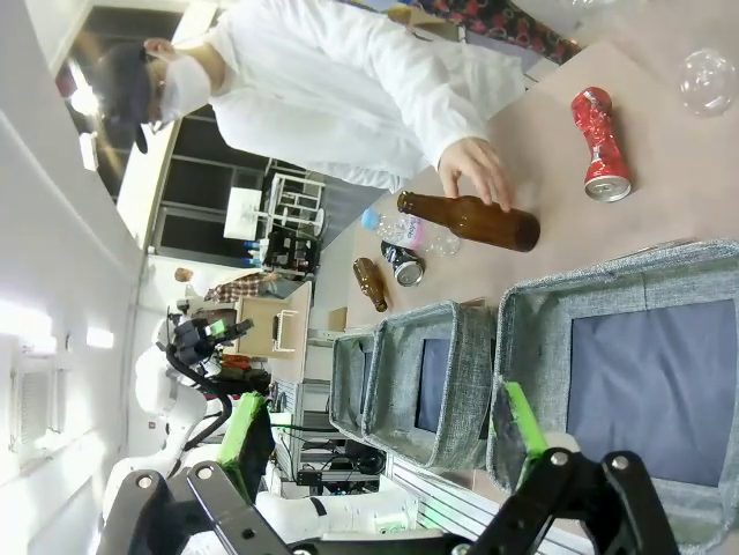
The nearer to the camera, of point <604, 235> and point <291, 367>, is point <604, 235>.
The distance between the camera and point <611, 158> comes out to 36.6 cm.
From point <238, 496> to point <610, 248> it is 44.3 cm.
Taking depth into account, point <611, 158> and point <291, 367> are 231.7 cm apart.
With point <610, 248> set to zero depth, point <373, 28> sits at 18.2 cm.
The distance of point <373, 28> from point <463, 216> is about 36.2 cm.
From the viewpoint, point <463, 216> is farther than point <238, 496> by approximately 39.8 cm.
